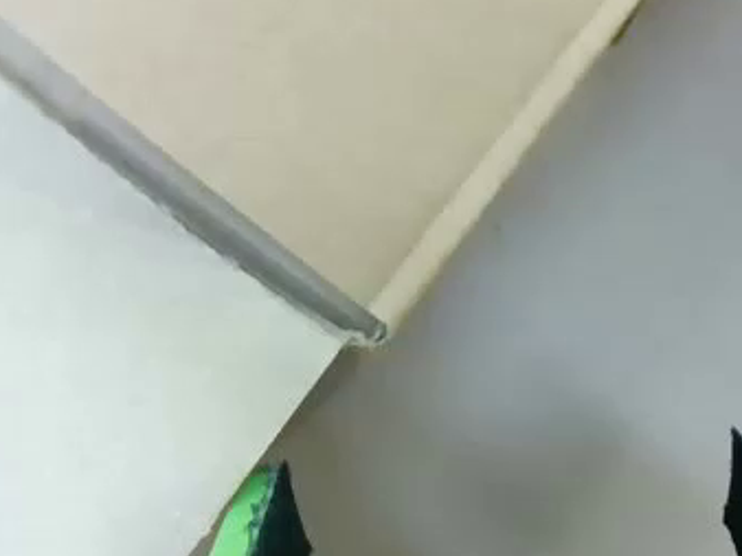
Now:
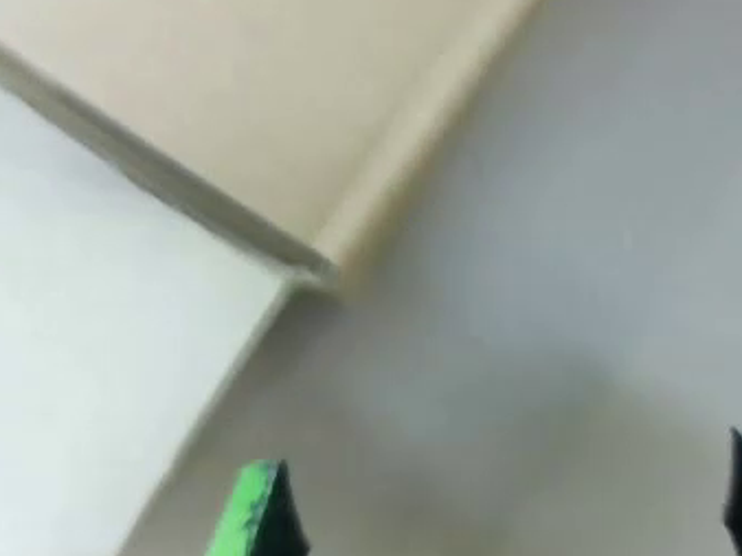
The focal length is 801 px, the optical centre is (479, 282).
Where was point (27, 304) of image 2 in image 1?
[60, 348]
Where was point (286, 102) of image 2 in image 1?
[349, 159]
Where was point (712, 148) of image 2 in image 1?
[728, 227]
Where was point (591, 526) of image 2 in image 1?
out of view
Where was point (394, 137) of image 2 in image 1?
[453, 202]
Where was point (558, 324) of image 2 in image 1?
[573, 396]
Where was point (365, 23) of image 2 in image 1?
[432, 85]
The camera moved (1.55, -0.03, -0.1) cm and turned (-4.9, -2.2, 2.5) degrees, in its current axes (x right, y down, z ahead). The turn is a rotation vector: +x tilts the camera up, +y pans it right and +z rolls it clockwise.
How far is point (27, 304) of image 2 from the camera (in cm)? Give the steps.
Match in image 1: (60, 348)
Lens distortion: too large to triangulate
Estimated depth ~ 13.5 cm
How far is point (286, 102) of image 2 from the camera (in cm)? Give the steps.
Match in image 1: (349, 159)
Lens distortion: small
Without the rotation = (349, 159) rotated by (4.9, 2.2, -2.5) degrees = (372, 94)
Disparity in x = 372 - 286 = 86 px
Pixels from centre = 372 - 479 = -107 px
Depth = (focal length * move right - pixels from centre * move ahead) / disparity = (801 * 1.55 - (-107) * (-0.1)) / 86 = (1241.55 - 10.7) / 86 = 1230.85 / 86 = 14.3 cm
